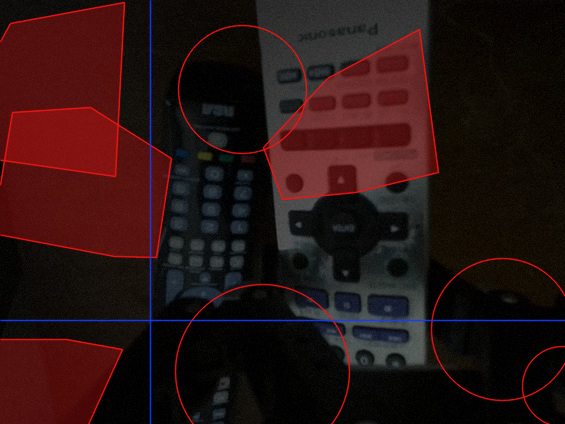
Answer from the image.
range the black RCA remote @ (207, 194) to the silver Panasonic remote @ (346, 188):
81 mm
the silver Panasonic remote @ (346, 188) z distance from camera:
138 mm
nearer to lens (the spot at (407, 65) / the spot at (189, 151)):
The spot at (407, 65)
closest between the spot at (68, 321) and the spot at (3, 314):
The spot at (68, 321)
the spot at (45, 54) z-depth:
194 mm
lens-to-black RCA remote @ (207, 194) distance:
197 mm
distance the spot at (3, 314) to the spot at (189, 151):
264 mm
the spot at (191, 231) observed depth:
205 mm
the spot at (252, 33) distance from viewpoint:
207 mm
